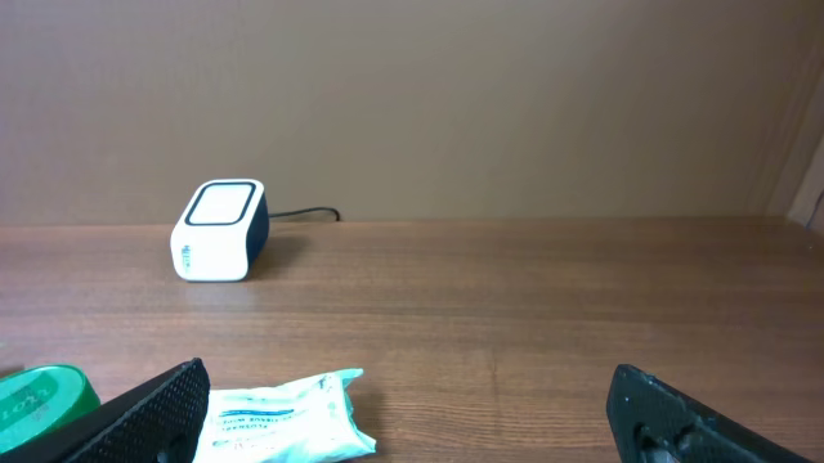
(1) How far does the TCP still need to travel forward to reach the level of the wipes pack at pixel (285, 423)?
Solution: Something like 122 millimeters.
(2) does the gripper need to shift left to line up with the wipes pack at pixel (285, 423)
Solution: yep
